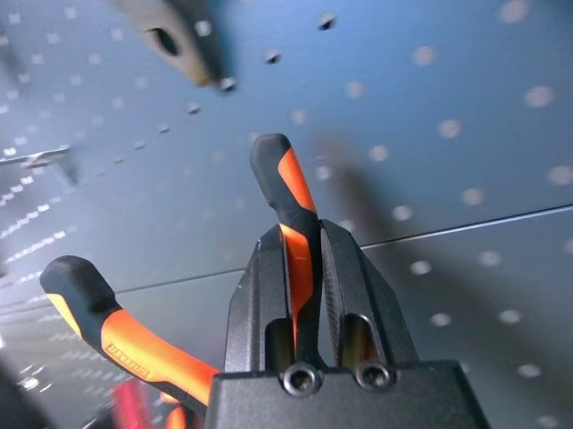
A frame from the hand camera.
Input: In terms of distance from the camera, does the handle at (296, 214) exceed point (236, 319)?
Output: Yes
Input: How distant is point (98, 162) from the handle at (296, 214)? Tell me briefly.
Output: Best guess: 0.193 m.
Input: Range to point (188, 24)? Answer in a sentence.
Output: I'd say 0.169 m.
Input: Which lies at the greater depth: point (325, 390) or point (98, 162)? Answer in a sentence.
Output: Point (98, 162), it's more distant.
